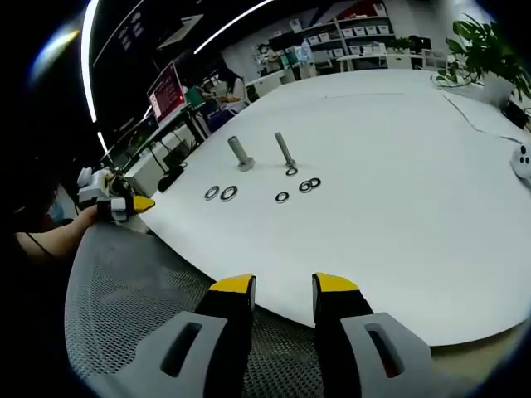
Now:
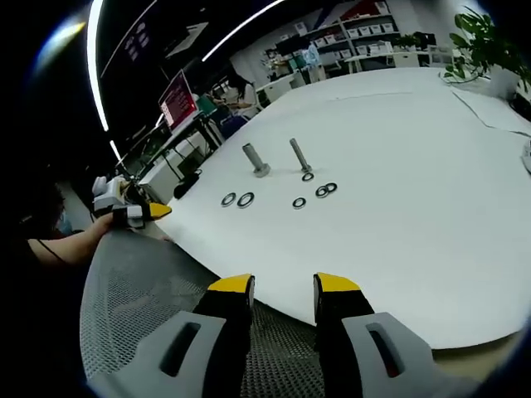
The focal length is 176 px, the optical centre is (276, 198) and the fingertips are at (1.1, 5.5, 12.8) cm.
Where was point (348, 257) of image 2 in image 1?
[334, 254]
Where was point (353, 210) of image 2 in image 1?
[337, 206]
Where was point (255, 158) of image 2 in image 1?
[239, 152]
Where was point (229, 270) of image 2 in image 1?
[212, 265]
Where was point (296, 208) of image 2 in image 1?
[278, 202]
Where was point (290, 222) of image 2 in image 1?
[273, 217]
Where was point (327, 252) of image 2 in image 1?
[311, 249]
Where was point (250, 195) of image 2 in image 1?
[234, 188]
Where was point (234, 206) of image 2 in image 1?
[217, 199]
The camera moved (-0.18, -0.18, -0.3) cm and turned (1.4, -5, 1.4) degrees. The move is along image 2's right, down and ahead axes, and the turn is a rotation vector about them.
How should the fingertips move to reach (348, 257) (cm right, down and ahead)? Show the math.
Match in image 1: (334, 254)
Lens distortion: small
Without the rotation = (334, 254) rotated by (-1.4, 5, -1.4) degrees = (354, 259)
Disparity in x = 354 - 348 = 6 px, too small to triangulate
Depth ≈ 15.1 cm
Right of the camera ≈ 6.9 cm
Down from the camera ≈ 5.6 cm
Offset = (right, down, depth) - fingertips = (6.9, 5.6, 15.1) - (1.1, 5.5, 12.8) = (5.8, 0.1, 2.3) cm
If I closed now, would that point be between the fingertips? no
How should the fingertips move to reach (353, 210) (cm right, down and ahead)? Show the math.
Match in image 1: (337, 206)
Lens distortion: small
Without the rotation = (337, 206) rotated by (-1.4, 5, -1.4) degrees = (355, 209)
Disparity in x = 355 - 353 = 2 px, too small to triangulate
Depth ≈ 18.7 cm
Right of the camera ≈ 8.8 cm
Down from the camera ≈ 1.3 cm
Offset = (right, down, depth) - fingertips = (8.8, 1.3, 18.7) - (1.1, 5.5, 12.8) = (7.7, -4.2, 5.9) cm
If I closed now, would that point be between the fingertips? no
